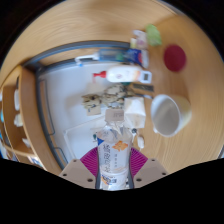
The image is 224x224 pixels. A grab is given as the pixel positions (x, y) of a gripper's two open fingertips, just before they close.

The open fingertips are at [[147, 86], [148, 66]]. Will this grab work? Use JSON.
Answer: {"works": true}

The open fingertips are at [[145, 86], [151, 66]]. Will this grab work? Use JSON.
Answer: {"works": true}

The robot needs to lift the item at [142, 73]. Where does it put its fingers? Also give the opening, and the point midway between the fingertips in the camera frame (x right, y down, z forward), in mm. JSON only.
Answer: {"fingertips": [[146, 87], [148, 65]], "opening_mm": 84, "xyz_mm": [126, -124, 277]}

